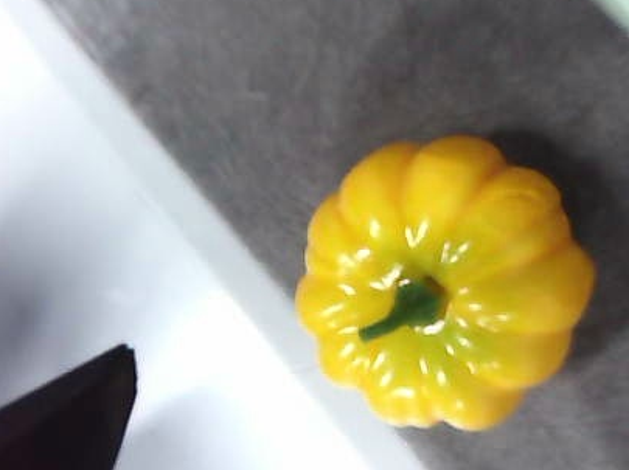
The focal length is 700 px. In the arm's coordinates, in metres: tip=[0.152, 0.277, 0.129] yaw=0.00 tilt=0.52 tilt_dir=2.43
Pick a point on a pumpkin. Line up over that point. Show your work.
Pumpkin: at (443, 276)
Where the gripper would land: (487, 308)
Offset right in the image: about -0.012 m
Offset up in the image: about 0.007 m
Image right, in the arm's axes = (cos(yaw), sin(yaw)) = (cos(0.00), sin(0.00)) = (1.000, 0.000)
Image up, in the arm's axes = (-sin(yaw), cos(yaw)) = (0.000, 1.000)
Move = offset right * image right + offset up * image up = -0.012 * (1.000, 0.000) + 0.007 * (0.000, 1.000) = (-0.012, 0.007) m
New position = tip + move = (0.152, 0.277) + (-0.012, 0.007) = (0.140, 0.284) m
Distance to move = sqrt((-0.012)^2 + 0.007^2) = 0.014 m
Lined up before the move (within 0.02 m)? 0.014 < 0.02, so yes
